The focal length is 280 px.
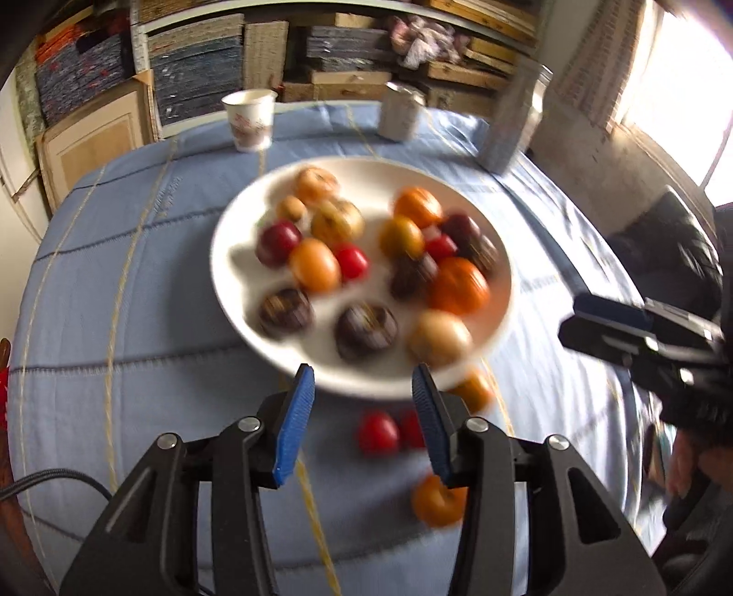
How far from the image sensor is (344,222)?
0.703ft

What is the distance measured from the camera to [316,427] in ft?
0.563

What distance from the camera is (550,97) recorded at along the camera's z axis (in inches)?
38.55

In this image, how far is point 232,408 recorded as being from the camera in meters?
0.169

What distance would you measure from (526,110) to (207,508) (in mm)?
563

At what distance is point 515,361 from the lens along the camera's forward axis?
0.709 feet

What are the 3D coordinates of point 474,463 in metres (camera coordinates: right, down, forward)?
(0.031, 0.044, 0.064)

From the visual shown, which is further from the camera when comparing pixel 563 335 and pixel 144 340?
pixel 144 340

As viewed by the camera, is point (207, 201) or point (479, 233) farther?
point (207, 201)

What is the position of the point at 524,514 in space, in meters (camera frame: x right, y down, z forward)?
(0.126, 0.164, 0.144)

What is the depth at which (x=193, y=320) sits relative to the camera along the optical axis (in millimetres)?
198

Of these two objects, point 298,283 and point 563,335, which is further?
point 298,283

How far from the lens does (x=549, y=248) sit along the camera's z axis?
306 millimetres

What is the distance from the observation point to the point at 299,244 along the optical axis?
0.681 ft

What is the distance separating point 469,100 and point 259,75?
99.1 cm

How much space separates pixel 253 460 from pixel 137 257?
0.894ft

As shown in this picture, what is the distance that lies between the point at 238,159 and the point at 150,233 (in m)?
0.164
